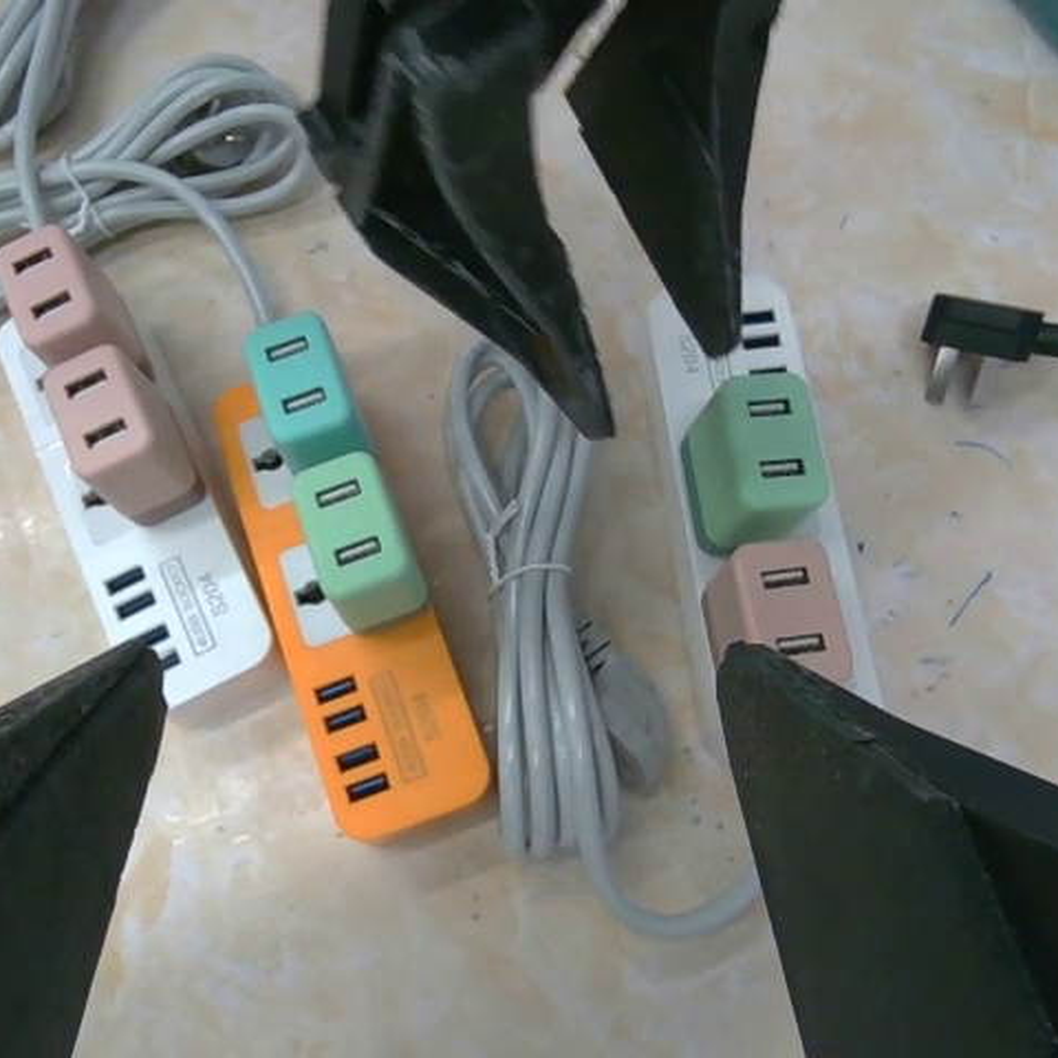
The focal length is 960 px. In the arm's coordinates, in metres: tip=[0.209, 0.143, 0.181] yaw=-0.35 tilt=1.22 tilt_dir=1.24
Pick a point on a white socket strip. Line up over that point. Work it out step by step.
White socket strip: pixel (168, 578)
Where the gripper would land: (474, 768)
Error right in the picture ≈ -0.098 m
Error up in the picture ≈ 0.060 m
Picture right, in the arm's axes = (cos(yaw), sin(yaw)) = (cos(-0.35), sin(-0.35)) = (0.939, -0.343)
Picture up, in the arm's axes = (-sin(yaw), cos(yaw)) = (0.343, 0.939)
Move = error right * picture right + error up * picture up = -0.098 * (0.939, -0.343) + 0.060 * (0.343, 0.939) = (-0.071, 0.090) m
Goal = tip + move = (0.209, 0.143) + (-0.071, 0.090) = (0.138, 0.233) m
Distance to move = sqrt((-0.071)^2 + 0.090^2) = 0.115 m
Lined up before the move (within 0.02 m)? 0.115 >= 0.02, so no
